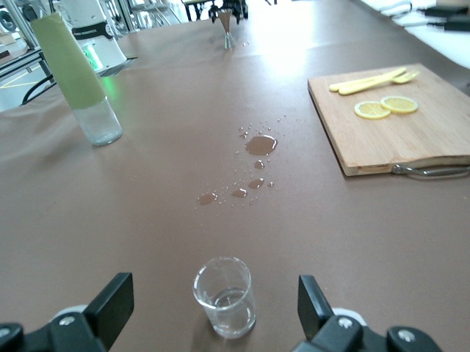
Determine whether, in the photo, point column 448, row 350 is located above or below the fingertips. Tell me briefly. In the photo, point column 448, row 350 is below the fingertips.
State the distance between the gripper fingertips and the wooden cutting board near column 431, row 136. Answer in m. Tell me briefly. I estimate 0.395 metres.
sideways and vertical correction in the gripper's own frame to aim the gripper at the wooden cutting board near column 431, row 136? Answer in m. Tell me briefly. It's 0.293 metres to the right and 0.090 metres up.
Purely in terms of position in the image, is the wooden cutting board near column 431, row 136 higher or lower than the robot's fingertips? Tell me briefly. The wooden cutting board near column 431, row 136 is higher in the image.
